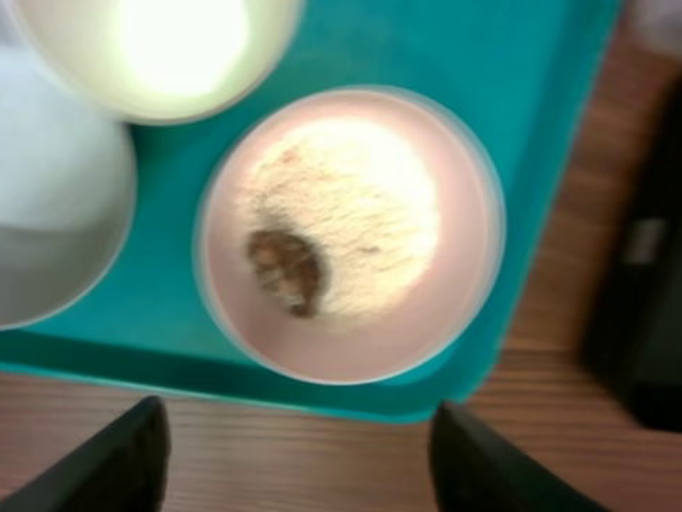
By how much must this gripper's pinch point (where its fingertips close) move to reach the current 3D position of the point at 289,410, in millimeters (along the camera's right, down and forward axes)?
(-21, 55, 171)

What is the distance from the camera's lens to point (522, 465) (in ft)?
0.222

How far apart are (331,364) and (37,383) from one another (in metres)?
0.157

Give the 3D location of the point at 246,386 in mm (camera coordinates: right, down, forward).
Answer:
(-51, 70, 245)

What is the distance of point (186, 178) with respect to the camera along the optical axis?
217mm

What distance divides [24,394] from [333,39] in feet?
0.790

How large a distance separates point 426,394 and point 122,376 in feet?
0.543

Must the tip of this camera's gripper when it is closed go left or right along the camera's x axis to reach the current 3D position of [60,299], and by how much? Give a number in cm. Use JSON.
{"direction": "left", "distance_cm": 10.7}

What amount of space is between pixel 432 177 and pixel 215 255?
0.110 metres

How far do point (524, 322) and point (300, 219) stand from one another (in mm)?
151

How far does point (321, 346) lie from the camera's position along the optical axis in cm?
23.5

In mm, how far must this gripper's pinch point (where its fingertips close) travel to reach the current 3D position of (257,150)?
144

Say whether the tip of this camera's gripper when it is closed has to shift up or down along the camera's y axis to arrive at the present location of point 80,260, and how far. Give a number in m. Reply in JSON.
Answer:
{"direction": "up", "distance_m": 0.032}

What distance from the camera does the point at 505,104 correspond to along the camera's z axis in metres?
0.239

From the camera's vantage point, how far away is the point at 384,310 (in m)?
0.244

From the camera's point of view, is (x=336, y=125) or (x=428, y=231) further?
(x=428, y=231)

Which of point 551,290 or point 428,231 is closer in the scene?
point 428,231

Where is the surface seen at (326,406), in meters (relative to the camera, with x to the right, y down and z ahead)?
(-0.009, 0.083, 0.257)

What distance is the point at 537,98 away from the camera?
23.8 centimetres

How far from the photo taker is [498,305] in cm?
25.5

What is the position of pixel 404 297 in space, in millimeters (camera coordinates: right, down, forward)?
(32, 22, 243)

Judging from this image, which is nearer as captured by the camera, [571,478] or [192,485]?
[192,485]

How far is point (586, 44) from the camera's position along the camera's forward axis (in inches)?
8.93

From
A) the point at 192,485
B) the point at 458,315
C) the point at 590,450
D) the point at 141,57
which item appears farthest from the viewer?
the point at 590,450

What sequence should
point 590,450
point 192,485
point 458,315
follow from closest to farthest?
point 458,315 → point 192,485 → point 590,450

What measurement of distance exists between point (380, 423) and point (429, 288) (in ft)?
0.318

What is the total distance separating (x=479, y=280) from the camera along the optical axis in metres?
0.223
